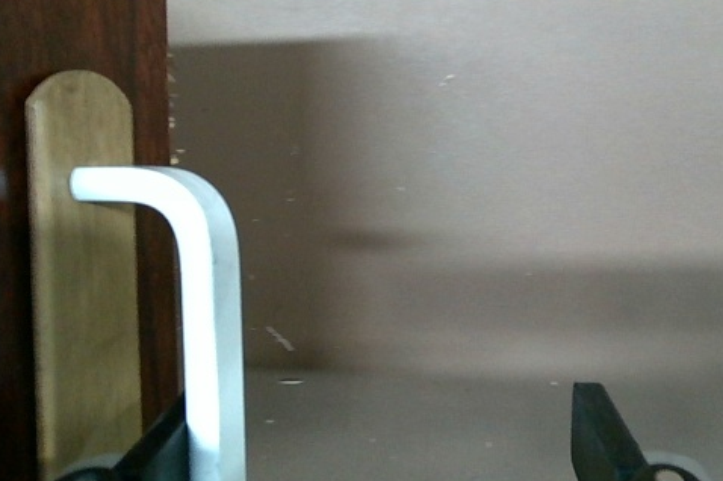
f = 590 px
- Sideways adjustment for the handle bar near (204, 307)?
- Left by 38 mm
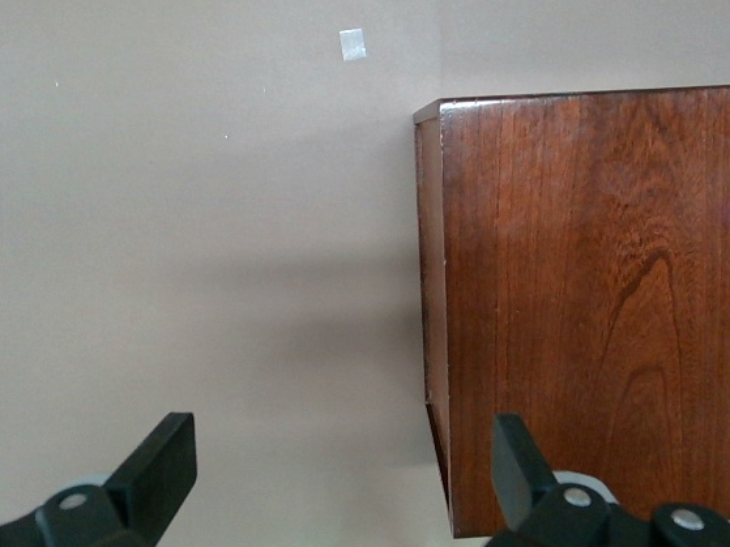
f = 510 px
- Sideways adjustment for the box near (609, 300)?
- Right by 179 mm
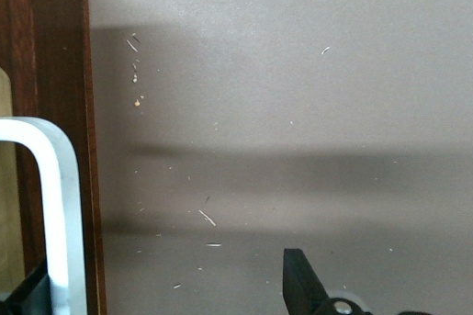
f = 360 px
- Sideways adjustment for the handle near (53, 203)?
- Left by 39 mm
